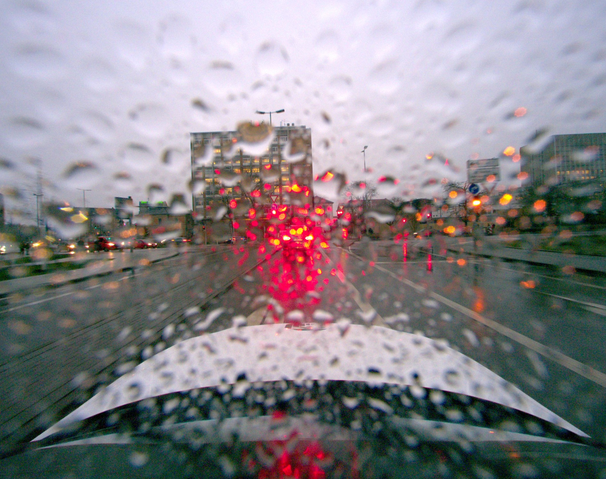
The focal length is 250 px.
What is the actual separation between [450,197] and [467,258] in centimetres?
378

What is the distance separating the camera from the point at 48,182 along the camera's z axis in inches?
509

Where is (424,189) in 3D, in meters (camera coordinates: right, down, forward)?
(7.66, -3.12, 15.52)

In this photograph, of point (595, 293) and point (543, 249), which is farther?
point (543, 249)

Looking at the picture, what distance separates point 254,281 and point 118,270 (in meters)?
8.08

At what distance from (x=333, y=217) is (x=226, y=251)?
21.8 meters

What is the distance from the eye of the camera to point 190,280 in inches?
284

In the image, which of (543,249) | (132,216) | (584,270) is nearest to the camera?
(584,270)

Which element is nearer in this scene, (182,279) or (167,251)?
(182,279)

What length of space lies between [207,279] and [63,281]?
5.93m

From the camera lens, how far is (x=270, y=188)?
22.2 m

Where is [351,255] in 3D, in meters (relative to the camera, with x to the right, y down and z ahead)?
(4.29, 1.34, 22.05)

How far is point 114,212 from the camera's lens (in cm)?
2655

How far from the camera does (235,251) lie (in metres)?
38.6

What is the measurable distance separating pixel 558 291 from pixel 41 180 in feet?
69.3

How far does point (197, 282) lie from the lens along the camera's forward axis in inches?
271

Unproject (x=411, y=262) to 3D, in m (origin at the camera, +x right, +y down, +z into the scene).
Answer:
(4.86, 1.00, 11.23)

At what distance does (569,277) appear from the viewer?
7.35 m

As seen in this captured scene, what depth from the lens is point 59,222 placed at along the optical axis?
64.0m

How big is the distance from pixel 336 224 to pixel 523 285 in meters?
13.0

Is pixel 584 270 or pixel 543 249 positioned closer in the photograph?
pixel 584 270

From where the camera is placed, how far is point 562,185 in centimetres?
1241

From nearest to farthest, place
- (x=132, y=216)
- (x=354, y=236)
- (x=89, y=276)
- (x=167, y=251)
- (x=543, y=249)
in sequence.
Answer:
(x=89, y=276) → (x=543, y=249) → (x=354, y=236) → (x=132, y=216) → (x=167, y=251)
